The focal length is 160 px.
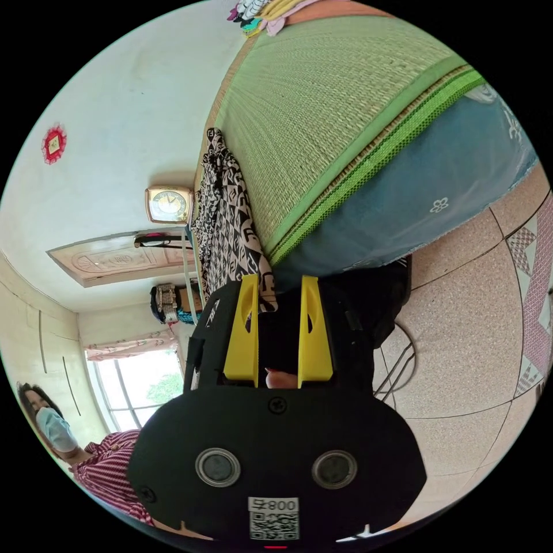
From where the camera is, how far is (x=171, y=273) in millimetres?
2098

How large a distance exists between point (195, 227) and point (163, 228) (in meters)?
0.818

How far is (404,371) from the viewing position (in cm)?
50.4

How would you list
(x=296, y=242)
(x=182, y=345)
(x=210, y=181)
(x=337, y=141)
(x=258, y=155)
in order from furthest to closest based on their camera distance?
(x=182, y=345)
(x=210, y=181)
(x=258, y=155)
(x=296, y=242)
(x=337, y=141)

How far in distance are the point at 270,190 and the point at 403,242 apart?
0.602ft

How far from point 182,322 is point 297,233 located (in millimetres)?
3393

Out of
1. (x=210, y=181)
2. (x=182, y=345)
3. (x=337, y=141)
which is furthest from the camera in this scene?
(x=182, y=345)

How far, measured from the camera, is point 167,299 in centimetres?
215.0

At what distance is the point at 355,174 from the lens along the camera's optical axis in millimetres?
94

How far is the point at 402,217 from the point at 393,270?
35.1 cm

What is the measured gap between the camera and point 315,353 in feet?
0.222

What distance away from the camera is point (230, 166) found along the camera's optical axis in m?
0.288

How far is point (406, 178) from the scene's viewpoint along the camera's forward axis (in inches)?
3.05

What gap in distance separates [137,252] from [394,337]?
2.352 m

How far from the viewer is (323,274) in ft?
0.777

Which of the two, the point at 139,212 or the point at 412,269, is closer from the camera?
the point at 412,269

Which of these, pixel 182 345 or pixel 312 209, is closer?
pixel 312 209

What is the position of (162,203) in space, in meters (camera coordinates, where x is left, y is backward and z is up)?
(0.889, -0.981, 0.602)

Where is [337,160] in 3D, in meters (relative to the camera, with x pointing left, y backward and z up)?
(-0.048, -0.101, 0.096)

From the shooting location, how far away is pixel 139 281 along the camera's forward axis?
1.892 m

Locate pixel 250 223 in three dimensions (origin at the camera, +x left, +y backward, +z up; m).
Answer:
(0.039, -0.229, 0.086)

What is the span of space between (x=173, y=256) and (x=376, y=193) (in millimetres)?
2297
